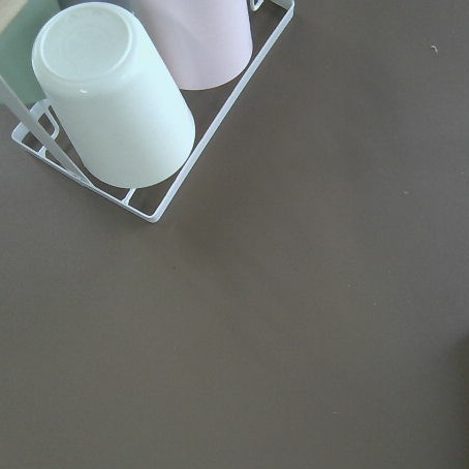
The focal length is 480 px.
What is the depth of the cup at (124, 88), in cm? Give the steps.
True size ≈ 6.2 cm
Edge pixels: (62, 122), (165, 66)
Size in pixels = √((165 - 62)² + (122 - 66)²) = 117 px
Depth = focal length · true size / size in pixels = 480 · 6.2 / 117 = 25.4 cm
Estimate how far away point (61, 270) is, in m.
0.37
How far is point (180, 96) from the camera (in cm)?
28.6
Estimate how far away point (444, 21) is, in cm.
43.4
